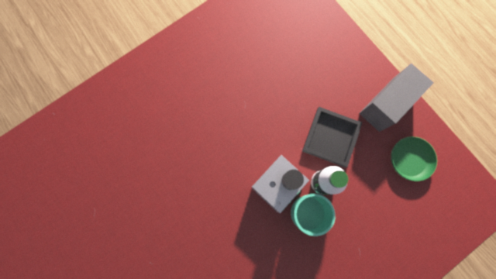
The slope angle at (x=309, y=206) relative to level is 0 degrees.
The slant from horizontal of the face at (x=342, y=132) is 0 degrees.
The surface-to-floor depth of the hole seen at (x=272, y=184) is 1.8 centimeters.
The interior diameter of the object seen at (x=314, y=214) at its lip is 6.7 centimeters.
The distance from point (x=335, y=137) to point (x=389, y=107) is 12.0 centimeters.
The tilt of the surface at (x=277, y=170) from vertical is 90 degrees.
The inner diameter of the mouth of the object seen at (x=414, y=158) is 8.8 centimeters.
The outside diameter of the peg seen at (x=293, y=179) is 3.5 centimeters.
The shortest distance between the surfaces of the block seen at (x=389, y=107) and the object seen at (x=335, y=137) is 1.8 centimeters.
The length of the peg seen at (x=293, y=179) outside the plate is 3.9 centimeters.
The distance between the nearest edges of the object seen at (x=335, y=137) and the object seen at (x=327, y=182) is 2.1 centimeters.
